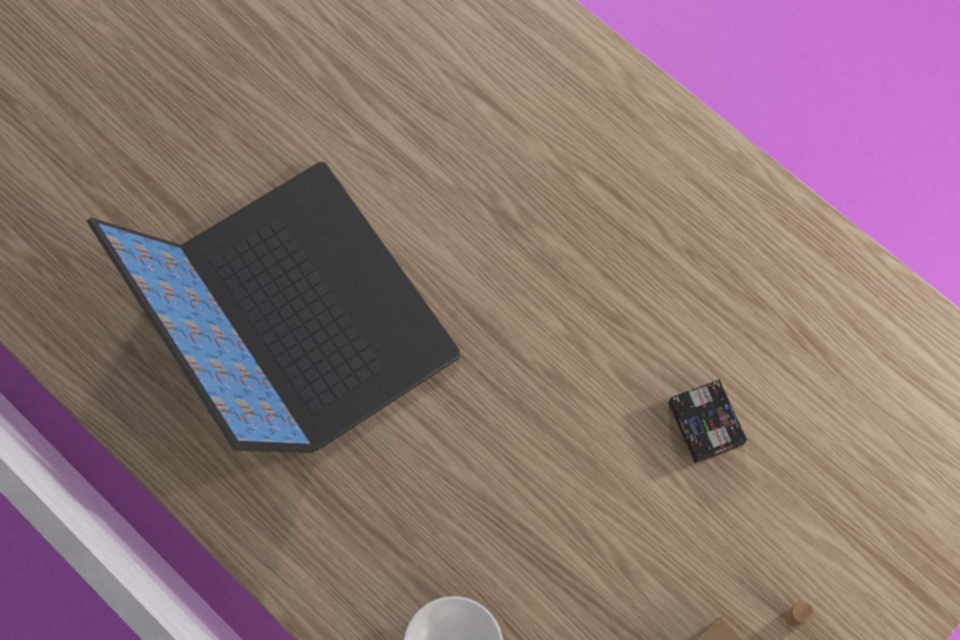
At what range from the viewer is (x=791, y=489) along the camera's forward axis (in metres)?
1.765

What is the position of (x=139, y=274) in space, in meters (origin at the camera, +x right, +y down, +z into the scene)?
(-0.417, -0.056, 1.664)

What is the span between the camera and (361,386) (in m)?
1.795

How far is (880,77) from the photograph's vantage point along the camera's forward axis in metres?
2.662

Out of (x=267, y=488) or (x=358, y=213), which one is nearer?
(x=267, y=488)

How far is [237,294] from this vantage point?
1.835 meters

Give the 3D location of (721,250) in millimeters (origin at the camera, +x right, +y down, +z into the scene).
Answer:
(333, -96, 1876)

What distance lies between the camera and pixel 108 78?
6.422ft

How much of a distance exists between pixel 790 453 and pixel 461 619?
0.481 metres

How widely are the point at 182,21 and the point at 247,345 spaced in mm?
518

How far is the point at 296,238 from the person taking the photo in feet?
6.116

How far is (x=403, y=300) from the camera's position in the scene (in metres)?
1.835

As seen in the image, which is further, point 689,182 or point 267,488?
point 689,182

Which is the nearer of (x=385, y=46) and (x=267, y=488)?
(x=267, y=488)

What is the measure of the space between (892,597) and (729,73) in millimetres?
1259

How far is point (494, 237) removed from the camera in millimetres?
1880

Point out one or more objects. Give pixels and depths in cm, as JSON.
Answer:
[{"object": "laptop", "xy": [285, 315], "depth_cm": 182.6}, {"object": "cylinder", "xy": [798, 614], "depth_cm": 166.5}]

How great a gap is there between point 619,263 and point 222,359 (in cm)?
55.5
